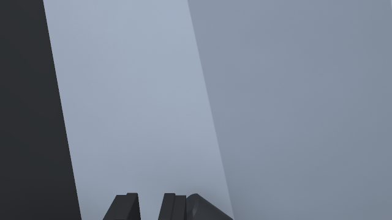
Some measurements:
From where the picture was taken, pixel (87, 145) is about 0.133 m away.
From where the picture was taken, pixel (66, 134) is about 0.133 m away.
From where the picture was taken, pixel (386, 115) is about 0.122 m away.
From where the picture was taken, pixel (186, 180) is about 0.139 m away.
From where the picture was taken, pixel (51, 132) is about 0.133 m away.
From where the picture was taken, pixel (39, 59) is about 0.119 m away.
